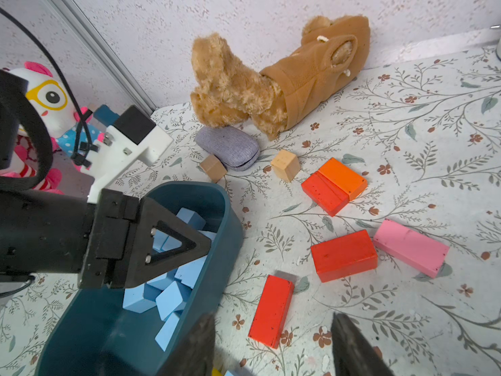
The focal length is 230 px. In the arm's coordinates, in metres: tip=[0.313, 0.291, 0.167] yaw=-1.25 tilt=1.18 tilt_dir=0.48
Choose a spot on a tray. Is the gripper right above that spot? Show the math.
Tray: at (92, 336)
Where the gripper would land: (336, 365)
Offset right in the picture ≈ -0.286 m
Offset up in the picture ≈ 0.032 m
Picture right, in the arm's axes = (cos(yaw), sin(yaw)) = (cos(-1.25), sin(-1.25)) = (0.315, -0.949)
Picture up, in the arm's axes = (-sin(yaw), cos(yaw)) = (0.949, 0.315)
Move = offset right × picture right + offset up × picture up = -0.286 × (0.315, -0.949) + 0.032 × (0.949, 0.315) = (-0.060, 0.281) m
New position = tip + move = (0.313, 0.291) + (-0.060, 0.281) = (0.253, 0.572) m
Distance to move = √((-0.060)² + 0.281²) = 0.287 m
Lined up (within 0.02 m)? 0.287 ≥ 0.02, so no
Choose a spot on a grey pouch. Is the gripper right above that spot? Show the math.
Grey pouch: at (227, 147)
Where the gripper would land: (336, 365)
Offset right in the picture ≈ -0.120 m
Offset up in the picture ≈ 0.275 m
Picture right, in the arm's axes = (cos(yaw), sin(yaw)) = (cos(-1.25), sin(-1.25)) = (0.315, -0.949)
Picture up, in the arm's axes = (-sin(yaw), cos(yaw)) = (0.949, 0.315)
Move = offset right × picture right + offset up × picture up = -0.120 × (0.315, -0.949) + 0.275 × (0.949, 0.315) = (0.223, 0.201) m
New position = tip + move = (0.313, 0.291) + (0.223, 0.201) = (0.536, 0.492) m
Distance to move = √(0.223² + 0.201²) = 0.300 m
Lined up (within 0.02 m)? 0.300 ≥ 0.02, so no
